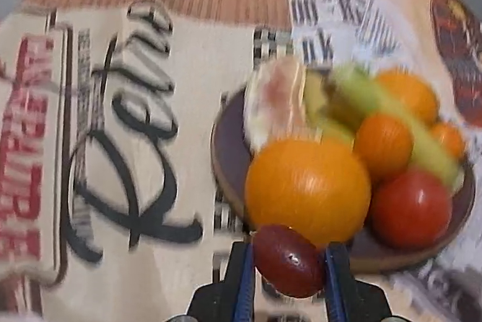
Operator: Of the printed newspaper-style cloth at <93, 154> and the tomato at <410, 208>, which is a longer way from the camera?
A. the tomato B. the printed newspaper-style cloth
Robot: B
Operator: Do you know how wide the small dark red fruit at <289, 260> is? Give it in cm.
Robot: 1.8 cm
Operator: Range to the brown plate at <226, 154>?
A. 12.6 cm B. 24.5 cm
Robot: B
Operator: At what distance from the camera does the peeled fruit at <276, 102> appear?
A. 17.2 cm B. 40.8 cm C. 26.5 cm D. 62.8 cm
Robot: C
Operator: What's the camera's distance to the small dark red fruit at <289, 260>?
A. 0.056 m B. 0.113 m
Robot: B
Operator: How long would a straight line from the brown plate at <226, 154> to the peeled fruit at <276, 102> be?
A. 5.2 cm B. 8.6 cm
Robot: A
